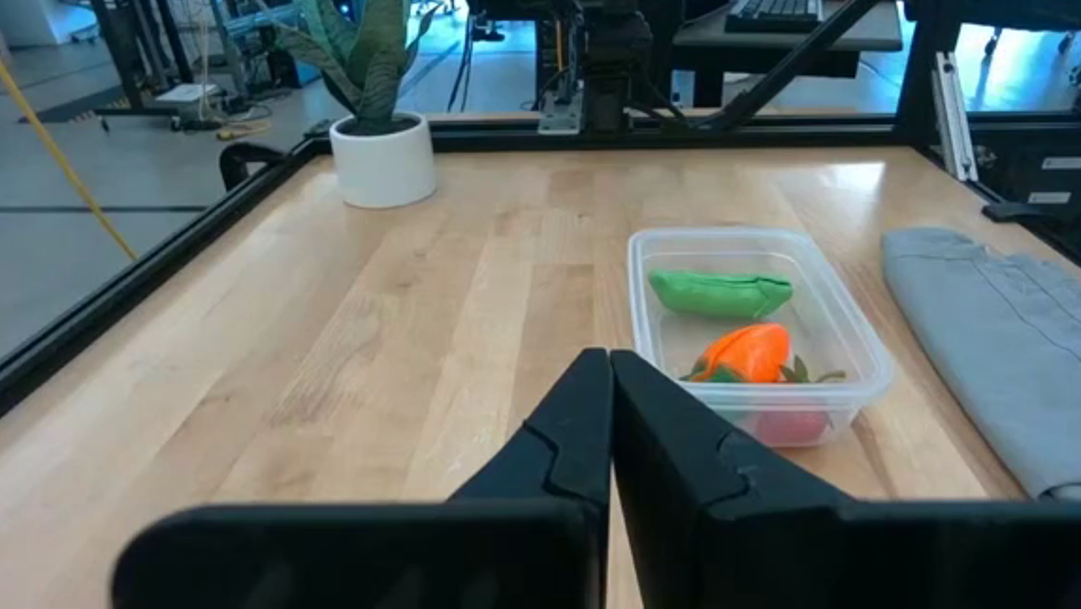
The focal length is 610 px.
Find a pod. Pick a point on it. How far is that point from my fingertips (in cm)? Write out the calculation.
Where the fingertips would meet: pixel (614, 382), depth ~ 11.0 cm
Pod: pixel (722, 285), depth ~ 40.4 cm
Ahead = object depth - fingertip depth = 40.4 - 11.0 = 29.4 cm
Right of the fingertips ~ 9.8 cm
Down from the fingertips ~ -1.2 cm
Total distance = sqrt(ahead**2 + right**2 + down**2) = sqrt(29.4**2 + 9.8**2 + (-1.2)**2) = 31.0 cm
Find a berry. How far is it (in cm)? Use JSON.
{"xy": [778, 425], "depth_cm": 29.8}
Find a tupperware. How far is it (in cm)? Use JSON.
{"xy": [758, 330], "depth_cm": 34.6}
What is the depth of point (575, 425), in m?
0.08
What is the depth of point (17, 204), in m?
2.71
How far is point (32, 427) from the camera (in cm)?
34.7
